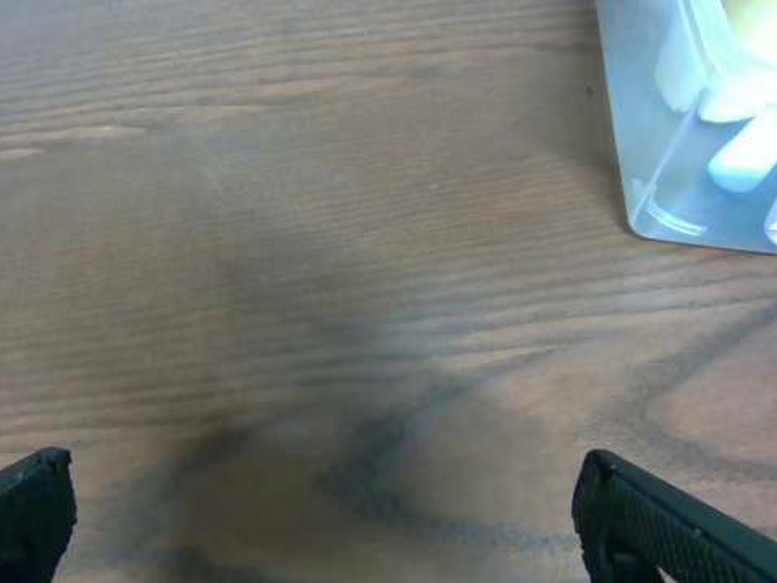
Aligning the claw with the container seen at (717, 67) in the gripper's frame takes 13.0 cm right and 6.4 cm up.
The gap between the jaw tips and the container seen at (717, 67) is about 18.2 cm.
